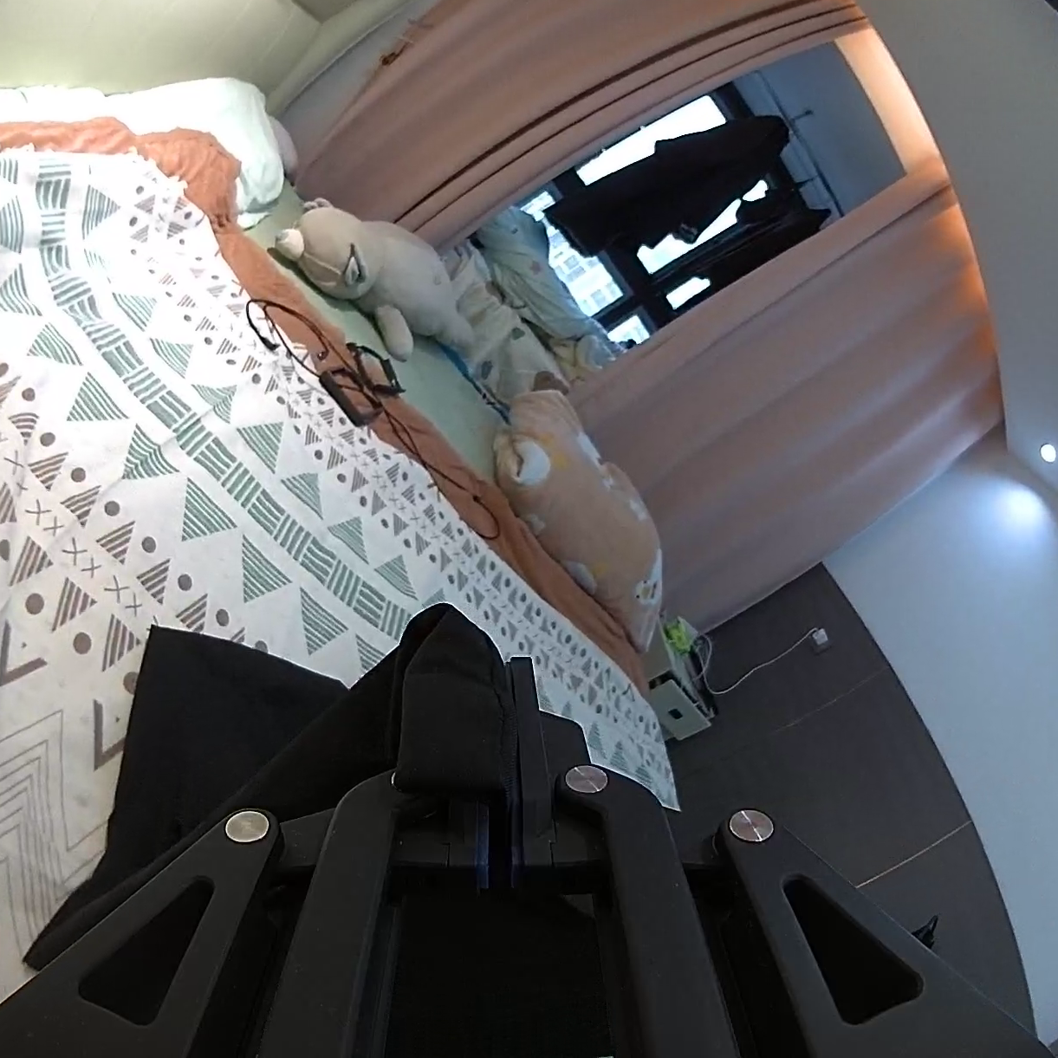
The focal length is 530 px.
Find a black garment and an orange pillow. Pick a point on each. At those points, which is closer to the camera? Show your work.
Black garment: at (674, 191), depth ≈ 158.4 cm
Orange pillow: at (583, 508), depth ≈ 126.8 cm
Compare the depths: 126.8 < 158.4
Answer: orange pillow
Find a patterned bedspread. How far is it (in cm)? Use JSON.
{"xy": [54, 450], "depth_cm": 33.6}
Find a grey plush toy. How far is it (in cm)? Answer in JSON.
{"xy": [395, 277], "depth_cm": 111.7}
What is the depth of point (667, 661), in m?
1.854
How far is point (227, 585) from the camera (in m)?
0.451
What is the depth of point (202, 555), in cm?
44.0
